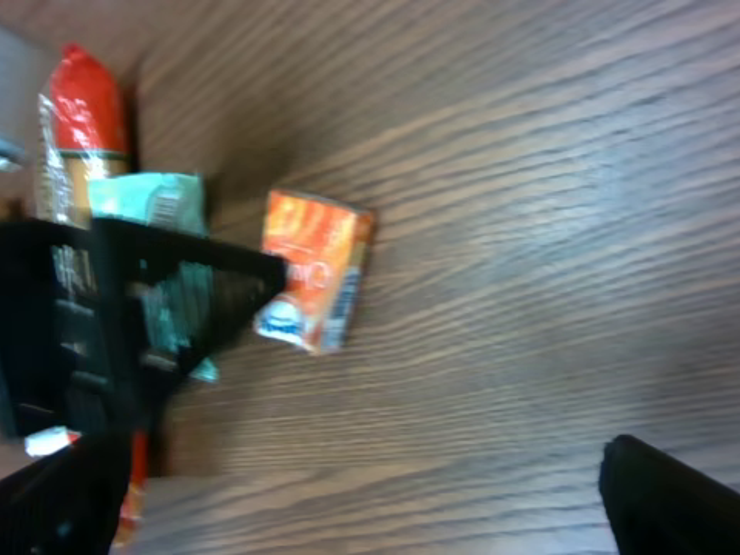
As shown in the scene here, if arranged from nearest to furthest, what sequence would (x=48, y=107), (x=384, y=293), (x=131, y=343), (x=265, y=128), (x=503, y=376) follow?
(x=131, y=343) < (x=503, y=376) < (x=384, y=293) < (x=265, y=128) < (x=48, y=107)

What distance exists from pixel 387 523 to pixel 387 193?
17.3cm

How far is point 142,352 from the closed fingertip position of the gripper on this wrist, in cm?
9.5

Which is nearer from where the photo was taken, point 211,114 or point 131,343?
point 131,343

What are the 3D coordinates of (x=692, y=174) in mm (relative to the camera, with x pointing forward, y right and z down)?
(188, 122, -39)

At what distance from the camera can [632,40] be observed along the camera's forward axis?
19.4 centimetres

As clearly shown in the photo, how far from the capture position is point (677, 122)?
0.621 feet

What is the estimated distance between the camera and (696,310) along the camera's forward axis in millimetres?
191

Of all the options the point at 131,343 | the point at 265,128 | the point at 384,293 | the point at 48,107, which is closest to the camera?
the point at 131,343

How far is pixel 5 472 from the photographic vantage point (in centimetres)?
46.0

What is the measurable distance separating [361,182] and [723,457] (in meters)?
0.194

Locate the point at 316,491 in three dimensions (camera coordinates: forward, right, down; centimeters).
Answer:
(28.5, -3.0, 12.2)

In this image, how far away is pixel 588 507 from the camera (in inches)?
8.49

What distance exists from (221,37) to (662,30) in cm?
23.0

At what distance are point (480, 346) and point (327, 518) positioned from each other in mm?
139

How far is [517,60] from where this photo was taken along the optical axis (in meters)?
0.215

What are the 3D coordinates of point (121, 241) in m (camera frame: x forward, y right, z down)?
(0.149, -0.075, -0.011)

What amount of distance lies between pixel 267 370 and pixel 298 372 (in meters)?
0.023

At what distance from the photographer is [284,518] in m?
0.298

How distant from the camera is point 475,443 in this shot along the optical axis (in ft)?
0.780

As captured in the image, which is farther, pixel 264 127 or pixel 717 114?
pixel 264 127

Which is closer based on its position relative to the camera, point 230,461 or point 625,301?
point 625,301

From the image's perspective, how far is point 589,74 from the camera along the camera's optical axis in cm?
20.2

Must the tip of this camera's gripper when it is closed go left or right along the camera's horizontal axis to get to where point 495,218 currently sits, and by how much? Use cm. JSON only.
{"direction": "right", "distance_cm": 5.7}

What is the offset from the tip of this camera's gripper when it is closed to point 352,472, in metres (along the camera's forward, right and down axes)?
(0.178, -0.009, 0.072)

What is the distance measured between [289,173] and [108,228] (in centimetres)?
14.2

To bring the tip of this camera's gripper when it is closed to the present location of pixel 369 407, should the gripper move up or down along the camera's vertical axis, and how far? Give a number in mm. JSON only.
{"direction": "down", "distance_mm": 34}
